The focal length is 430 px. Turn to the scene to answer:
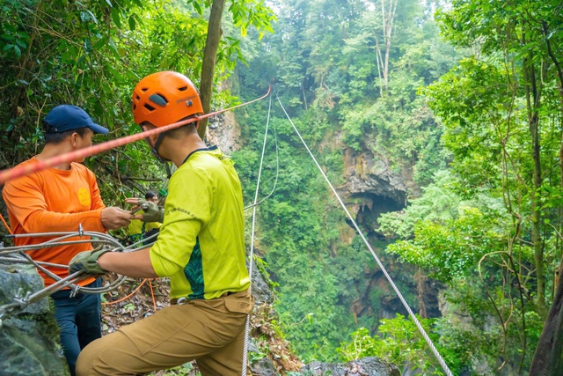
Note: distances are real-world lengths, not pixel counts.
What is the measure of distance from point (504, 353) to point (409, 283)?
559 inches

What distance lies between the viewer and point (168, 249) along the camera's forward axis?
1157mm

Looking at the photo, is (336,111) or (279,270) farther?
(336,111)

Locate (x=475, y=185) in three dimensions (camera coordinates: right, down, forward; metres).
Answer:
(3.35, -0.05, 7.37)

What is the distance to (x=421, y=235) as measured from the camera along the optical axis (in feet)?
24.8

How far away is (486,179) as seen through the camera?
7238 mm

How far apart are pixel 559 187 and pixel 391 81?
17.0 meters

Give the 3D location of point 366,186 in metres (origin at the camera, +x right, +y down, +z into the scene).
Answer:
(4.40, -0.09, 22.14)

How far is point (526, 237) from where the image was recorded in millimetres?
10773

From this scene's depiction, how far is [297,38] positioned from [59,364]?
2762 cm

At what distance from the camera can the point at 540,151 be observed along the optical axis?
6.61 meters

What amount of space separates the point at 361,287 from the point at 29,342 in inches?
821

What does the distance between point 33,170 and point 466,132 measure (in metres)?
7.49

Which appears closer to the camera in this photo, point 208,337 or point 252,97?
point 208,337

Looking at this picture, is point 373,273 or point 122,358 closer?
point 122,358

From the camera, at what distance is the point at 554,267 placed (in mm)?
6727

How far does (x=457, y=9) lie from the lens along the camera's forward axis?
6.07 meters

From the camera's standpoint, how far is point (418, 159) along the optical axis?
20.1 m

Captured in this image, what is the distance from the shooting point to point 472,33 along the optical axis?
613 centimetres

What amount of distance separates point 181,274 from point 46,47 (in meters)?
2.26

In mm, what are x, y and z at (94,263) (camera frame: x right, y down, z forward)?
(-552, 223, 1261)

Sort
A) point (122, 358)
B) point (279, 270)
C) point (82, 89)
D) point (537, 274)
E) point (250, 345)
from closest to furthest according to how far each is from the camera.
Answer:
1. point (122, 358)
2. point (82, 89)
3. point (250, 345)
4. point (537, 274)
5. point (279, 270)

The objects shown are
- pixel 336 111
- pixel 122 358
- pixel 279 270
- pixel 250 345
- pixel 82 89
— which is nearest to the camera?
pixel 122 358
